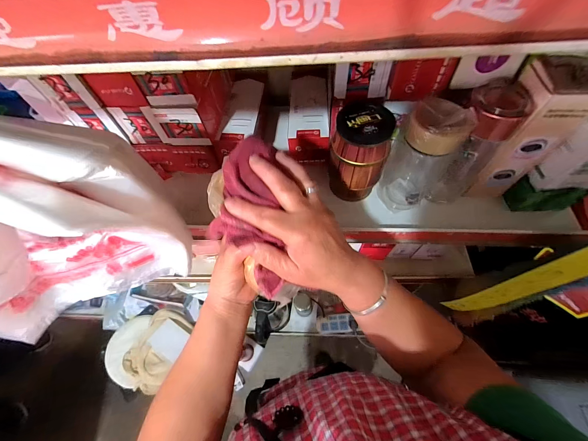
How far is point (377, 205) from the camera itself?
434 mm

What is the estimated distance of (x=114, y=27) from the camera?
11.9 cm

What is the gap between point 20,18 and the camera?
0.116 m

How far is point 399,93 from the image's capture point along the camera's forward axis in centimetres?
33.2

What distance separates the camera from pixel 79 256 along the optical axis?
0.918ft

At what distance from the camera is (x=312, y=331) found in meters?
1.110

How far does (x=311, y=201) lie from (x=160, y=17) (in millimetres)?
172

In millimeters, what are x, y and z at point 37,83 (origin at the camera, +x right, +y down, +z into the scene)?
(-335, -179, 331)

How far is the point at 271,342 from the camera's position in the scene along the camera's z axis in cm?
118.0

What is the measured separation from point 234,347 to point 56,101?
0.411m

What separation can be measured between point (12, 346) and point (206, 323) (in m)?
1.546

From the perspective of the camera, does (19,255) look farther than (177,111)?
No

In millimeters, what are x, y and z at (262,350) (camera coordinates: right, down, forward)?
(-146, 597, 1162)

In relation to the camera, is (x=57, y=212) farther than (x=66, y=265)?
No

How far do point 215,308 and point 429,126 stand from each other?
321 mm

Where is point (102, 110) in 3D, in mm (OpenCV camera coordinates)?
(-277, -160, 368)

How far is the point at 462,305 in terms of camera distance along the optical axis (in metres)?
0.525

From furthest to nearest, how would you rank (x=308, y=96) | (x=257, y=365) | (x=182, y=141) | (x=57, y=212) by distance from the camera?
(x=257, y=365), (x=308, y=96), (x=182, y=141), (x=57, y=212)

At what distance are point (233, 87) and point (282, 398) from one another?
0.511 m

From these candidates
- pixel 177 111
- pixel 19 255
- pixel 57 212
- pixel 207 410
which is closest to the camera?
pixel 57 212

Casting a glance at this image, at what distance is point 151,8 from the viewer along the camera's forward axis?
0.112m

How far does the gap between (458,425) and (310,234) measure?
0.188 metres
